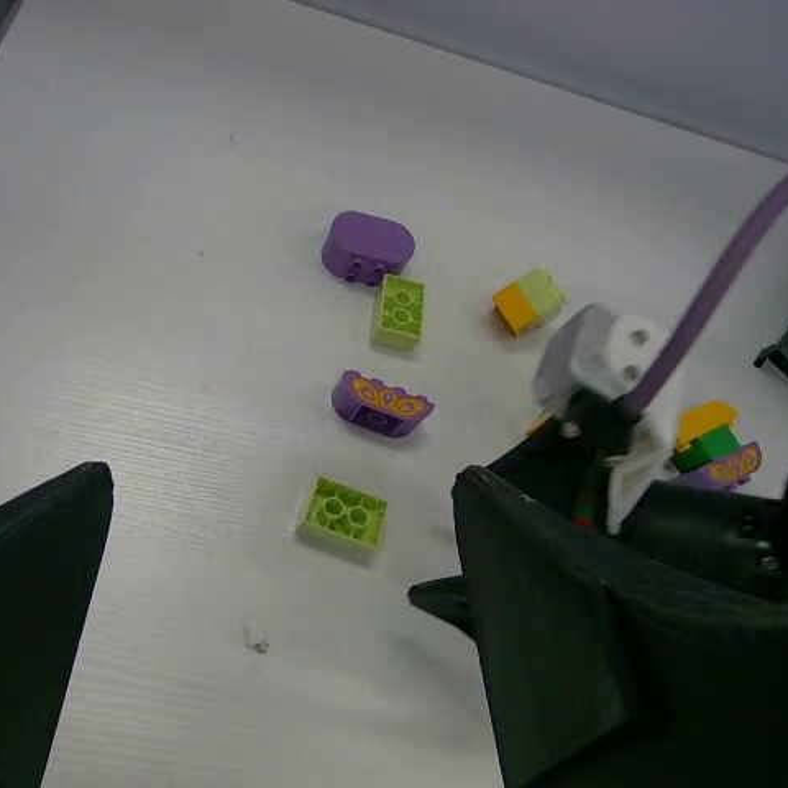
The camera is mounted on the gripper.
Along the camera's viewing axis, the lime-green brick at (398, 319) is 18 in out.
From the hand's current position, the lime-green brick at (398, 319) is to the right.
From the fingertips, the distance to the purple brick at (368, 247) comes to 13 in.
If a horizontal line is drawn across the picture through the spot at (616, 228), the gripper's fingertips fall below it.
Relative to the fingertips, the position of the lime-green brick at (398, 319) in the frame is higher.
